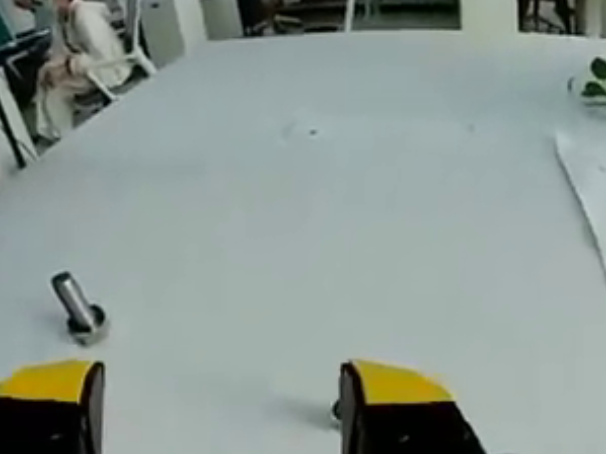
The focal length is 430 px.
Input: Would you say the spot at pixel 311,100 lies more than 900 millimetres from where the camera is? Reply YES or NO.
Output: NO
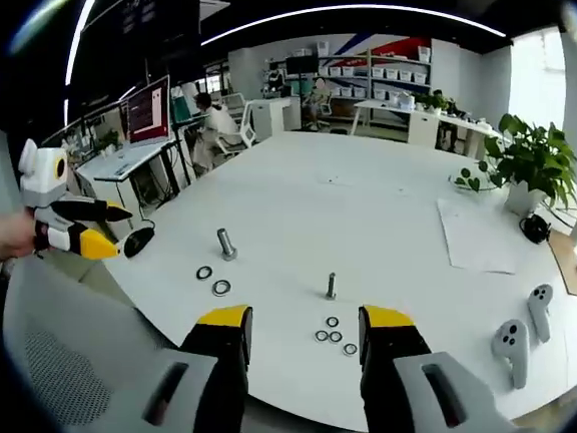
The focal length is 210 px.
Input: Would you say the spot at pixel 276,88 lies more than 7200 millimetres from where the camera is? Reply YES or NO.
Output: NO
